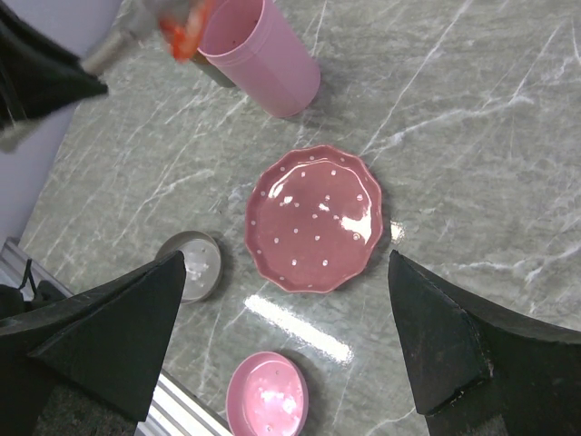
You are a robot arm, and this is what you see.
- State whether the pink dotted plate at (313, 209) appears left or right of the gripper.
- right
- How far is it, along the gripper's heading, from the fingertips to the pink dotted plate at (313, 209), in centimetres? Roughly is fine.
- 23 cm
